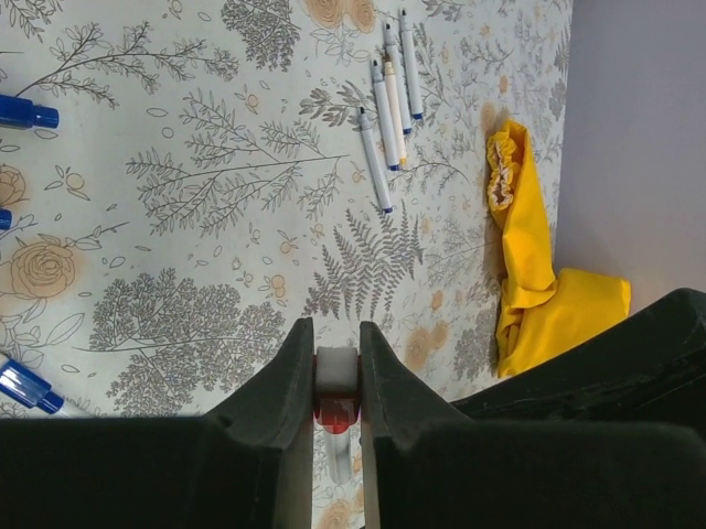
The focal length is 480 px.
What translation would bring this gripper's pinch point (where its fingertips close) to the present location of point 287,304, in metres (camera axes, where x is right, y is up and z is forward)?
(-0.043, -0.008, 0.184)

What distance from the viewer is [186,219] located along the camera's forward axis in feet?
0.884

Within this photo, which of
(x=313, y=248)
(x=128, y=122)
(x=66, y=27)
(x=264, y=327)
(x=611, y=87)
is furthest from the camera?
(x=611, y=87)

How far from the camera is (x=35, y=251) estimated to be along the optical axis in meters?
0.214

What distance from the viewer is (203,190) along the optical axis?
0.276 meters

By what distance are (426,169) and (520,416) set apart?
31.6 centimetres

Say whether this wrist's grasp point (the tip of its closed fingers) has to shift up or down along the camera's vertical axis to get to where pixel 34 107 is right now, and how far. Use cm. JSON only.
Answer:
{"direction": "up", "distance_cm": 8.7}

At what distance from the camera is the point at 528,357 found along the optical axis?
1.909 ft

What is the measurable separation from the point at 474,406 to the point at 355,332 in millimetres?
227

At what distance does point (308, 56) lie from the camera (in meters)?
0.324

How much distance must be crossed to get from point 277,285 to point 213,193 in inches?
3.08

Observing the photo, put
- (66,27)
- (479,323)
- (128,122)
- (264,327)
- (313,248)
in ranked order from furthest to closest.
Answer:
(479,323)
(313,248)
(264,327)
(128,122)
(66,27)

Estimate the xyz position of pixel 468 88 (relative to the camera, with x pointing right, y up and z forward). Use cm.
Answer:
(11.8, 18.0, 48.8)

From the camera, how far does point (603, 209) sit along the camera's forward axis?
732 mm

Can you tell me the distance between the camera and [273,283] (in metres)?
0.322

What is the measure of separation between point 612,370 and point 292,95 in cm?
25.4

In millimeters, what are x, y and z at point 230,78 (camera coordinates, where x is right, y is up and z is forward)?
(-73, 110, 281)

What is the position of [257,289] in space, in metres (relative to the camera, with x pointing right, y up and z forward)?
(-0.063, -0.016, 0.313)

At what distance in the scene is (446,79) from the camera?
455mm

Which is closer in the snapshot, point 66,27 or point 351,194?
point 66,27

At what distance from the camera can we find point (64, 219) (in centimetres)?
22.2

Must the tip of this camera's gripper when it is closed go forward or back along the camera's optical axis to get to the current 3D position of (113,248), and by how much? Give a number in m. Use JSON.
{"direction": "forward", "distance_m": 0.091}

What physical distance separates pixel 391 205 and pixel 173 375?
8.43 inches

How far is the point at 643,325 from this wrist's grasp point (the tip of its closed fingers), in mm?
96

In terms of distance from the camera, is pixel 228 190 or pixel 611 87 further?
pixel 611 87

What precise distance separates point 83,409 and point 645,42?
0.808 m
